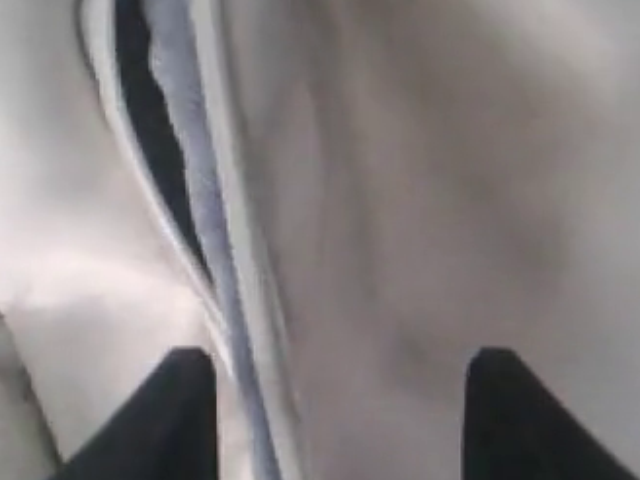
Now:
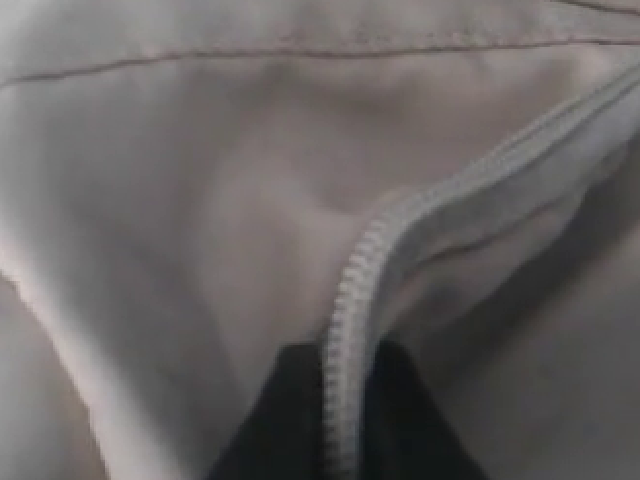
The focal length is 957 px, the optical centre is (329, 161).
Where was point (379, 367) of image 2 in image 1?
on the gripper
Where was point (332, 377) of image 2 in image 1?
on the gripper
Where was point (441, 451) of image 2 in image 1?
on the gripper
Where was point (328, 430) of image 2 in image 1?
on the gripper
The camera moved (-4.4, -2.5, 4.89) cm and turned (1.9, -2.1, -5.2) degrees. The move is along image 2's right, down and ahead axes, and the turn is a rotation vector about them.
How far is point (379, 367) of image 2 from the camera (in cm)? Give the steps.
In image 1: it moves with the camera, so can't triangulate
Depth by eye ≈ 10.9 cm
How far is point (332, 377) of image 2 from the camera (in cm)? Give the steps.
In image 1: it moves with the camera, so can't triangulate
Depth by eye ≈ 10.6 cm
